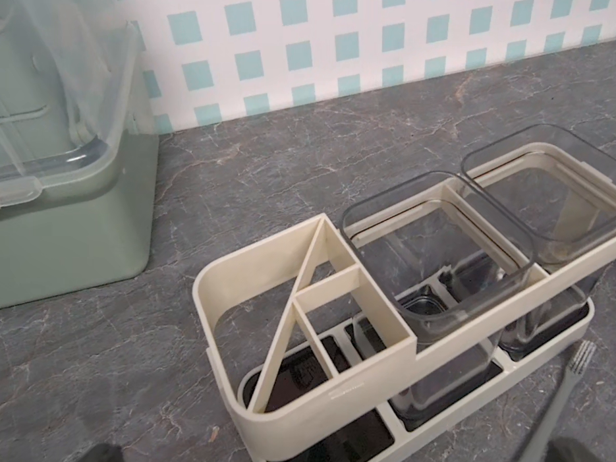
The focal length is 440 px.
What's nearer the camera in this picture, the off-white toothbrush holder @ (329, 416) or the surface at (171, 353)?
Should be the off-white toothbrush holder @ (329, 416).

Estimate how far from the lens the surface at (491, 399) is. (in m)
Around 0.260 metres.

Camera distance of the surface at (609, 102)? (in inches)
About 18.4 inches.

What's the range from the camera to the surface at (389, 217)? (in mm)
It's roughly 241 millimetres from the lens.

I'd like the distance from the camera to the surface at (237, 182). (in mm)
The surface at (237, 182) sits about 432 millimetres away.

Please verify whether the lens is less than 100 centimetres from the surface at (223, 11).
yes

